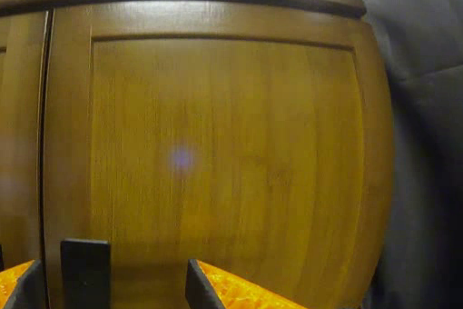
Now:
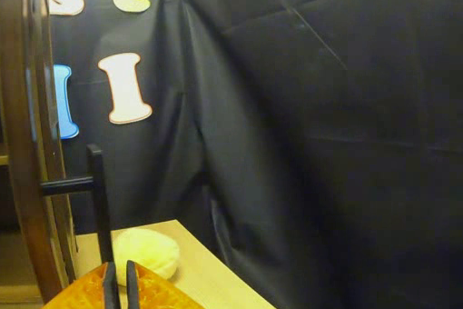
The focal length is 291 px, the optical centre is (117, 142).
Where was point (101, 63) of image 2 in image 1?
hidden
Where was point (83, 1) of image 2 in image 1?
hidden
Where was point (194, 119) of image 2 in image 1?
hidden
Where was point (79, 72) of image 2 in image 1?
hidden
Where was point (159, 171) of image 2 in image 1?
hidden
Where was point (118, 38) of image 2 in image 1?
hidden
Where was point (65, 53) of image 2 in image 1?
hidden
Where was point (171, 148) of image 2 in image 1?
hidden
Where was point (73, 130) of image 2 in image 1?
hidden
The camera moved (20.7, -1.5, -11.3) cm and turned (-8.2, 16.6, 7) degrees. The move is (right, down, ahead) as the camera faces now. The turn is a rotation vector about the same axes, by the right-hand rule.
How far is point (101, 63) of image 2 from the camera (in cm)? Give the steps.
In image 1: hidden, so can't triangulate
Depth by eye ≈ 115.9 cm
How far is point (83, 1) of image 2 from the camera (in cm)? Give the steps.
In image 1: hidden, so can't triangulate
Depth by eye ≈ 116.2 cm
